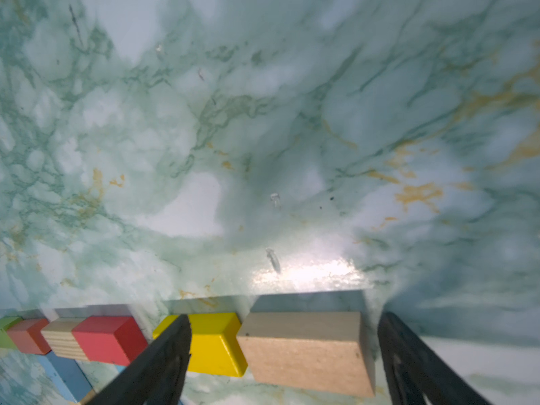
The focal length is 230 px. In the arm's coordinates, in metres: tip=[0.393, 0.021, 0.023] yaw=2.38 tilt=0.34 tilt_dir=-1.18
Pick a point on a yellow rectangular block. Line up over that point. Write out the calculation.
Yellow rectangular block: pixel (214, 347)
Where the gripper would land: (291, 300)
Offset right in the picture ≈ -0.038 m
Offset up in the picture ≈ -0.028 m
Picture right, in the arm's axes = (cos(yaw), sin(yaw)) = (cos(2.38), sin(2.38)) = (-0.724, 0.690)
Picture up, in the arm's axes = (-sin(yaw), cos(yaw)) = (-0.690, -0.724)
Move = offset right · picture right + offset up · picture up = -0.038 · (-0.724, 0.690) + (-0.028) · (-0.690, -0.724) = (0.047, -0.006) m
Target = tip + move = (0.393, 0.021) + (0.047, -0.006) = (0.440, 0.015) m
Length of the move = √(0.047² + (-0.006)²) = 0.047 m
Lined up to begin with (within 0.02 m)? 0.047 ≥ 0.02, so no
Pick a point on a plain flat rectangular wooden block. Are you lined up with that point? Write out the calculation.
Plain flat rectangular wooden block: pixel (304, 350)
Where the gripper would land: (291, 300)
Offset right in the picture ≈ 0.009 m
Offset up in the picture ≈ -0.009 m
Picture right, in the arm's axes = (cos(yaw), sin(yaw)) = (cos(2.38), sin(2.38)) = (-0.724, 0.690)
Picture up, in the arm's axes = (-sin(yaw), cos(yaw)) = (-0.690, -0.724)
Move = offset right · picture right + offset up · picture up = 0.009 · (-0.724, 0.690) + (-0.009) · (-0.690, -0.724) = (0.000, 0.013) m
Target = tip + move = (0.393, 0.021) + (0.000, 0.013) = (0.393, 0.034) m
Length of the move = √(0.000² + 0.013²) = 0.013 m
Lined up (within 0.02 m)? 0.013 < 0.02, so yes
